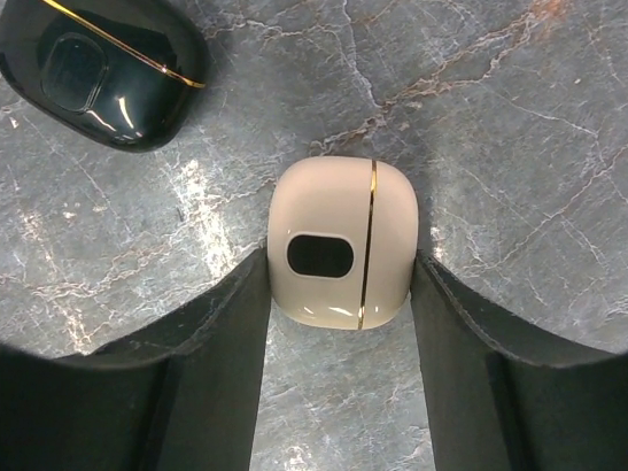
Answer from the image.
How far from the camera would you say the cream charging case located at <343, 215> is in cm? Tell me briefly. -> That's 12.5 centimeters.
Determine the distance from the cream charging case located at <343, 215> to the black charging case located at <91, 45>. In cm, please. Tell me briefly. -> Close to 7.9 centimeters.
Can I get the width of the cream charging case located at <343, 215> in cm? Tell me briefly. -> 4.4 centimeters wide.
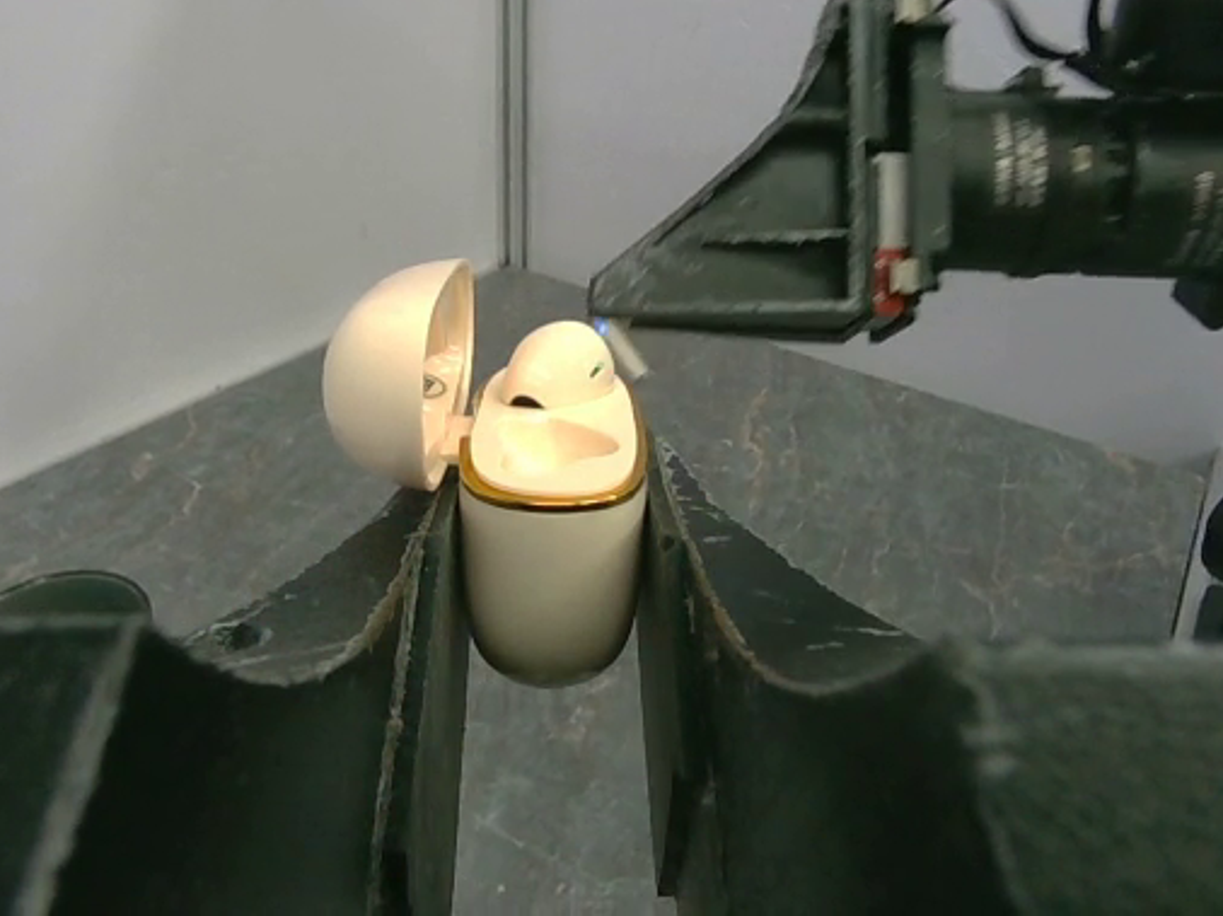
How far from the camera would you say the cream-white charging case located at <547, 450> is in cm? Tell me briefly. -> That's 11.2 centimeters.
Determine the distance from the cream earbud located at <564, 366> to the cream-white charging case located at <547, 450>. In cm, please. Tell me briefly. -> Close to 1.7 centimeters.
Can I get the width of the cream earbud located at <564, 366> in cm? Tell me briefly. -> 1.4 centimeters wide.
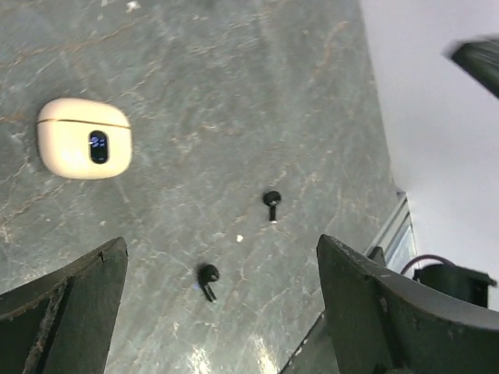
How far from the camera would you say the cream charging case located at <85, 134> is in cm? Tell me briefly. -> That's 19.6 centimeters.
